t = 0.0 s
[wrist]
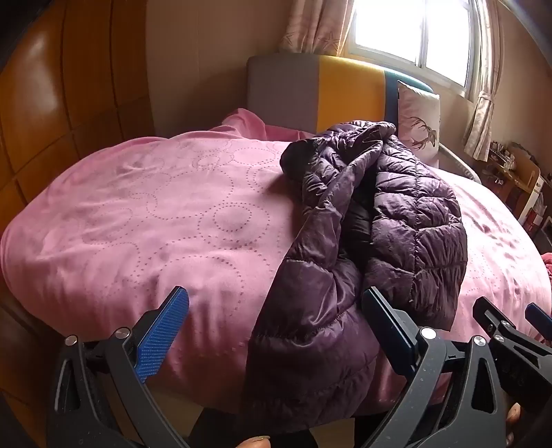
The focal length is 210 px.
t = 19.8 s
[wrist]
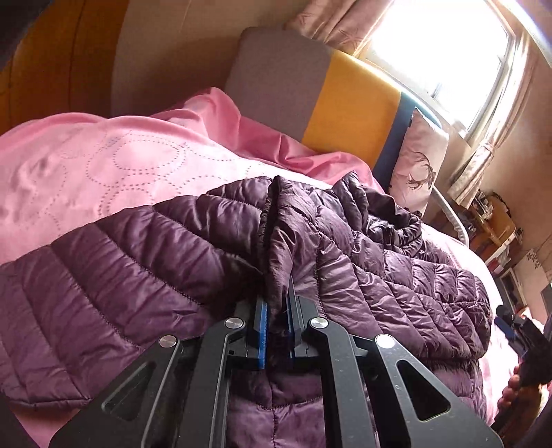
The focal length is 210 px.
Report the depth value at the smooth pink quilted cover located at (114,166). approximately 0.216 m
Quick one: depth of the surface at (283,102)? approximately 0.738 m
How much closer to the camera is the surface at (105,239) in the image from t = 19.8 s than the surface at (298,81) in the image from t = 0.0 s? 0.761 m
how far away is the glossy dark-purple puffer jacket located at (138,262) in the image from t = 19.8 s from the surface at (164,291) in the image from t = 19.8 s approximately 0.034 m
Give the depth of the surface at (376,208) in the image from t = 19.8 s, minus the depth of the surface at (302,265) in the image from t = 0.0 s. 0.184 m
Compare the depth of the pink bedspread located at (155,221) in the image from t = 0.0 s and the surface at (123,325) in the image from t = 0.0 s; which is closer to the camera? the surface at (123,325) in the image from t = 0.0 s
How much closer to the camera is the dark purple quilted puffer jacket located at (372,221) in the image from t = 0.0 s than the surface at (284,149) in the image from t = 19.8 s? 0.563 m
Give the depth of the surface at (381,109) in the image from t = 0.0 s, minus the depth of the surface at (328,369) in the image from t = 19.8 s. 0.863 m
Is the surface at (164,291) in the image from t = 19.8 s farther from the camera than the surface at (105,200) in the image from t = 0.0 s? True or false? false
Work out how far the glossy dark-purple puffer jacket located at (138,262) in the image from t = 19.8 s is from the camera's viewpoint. approximately 0.136 m
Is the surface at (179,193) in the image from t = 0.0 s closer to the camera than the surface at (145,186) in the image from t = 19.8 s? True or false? false
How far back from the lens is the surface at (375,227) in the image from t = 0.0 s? approximately 0.194 m
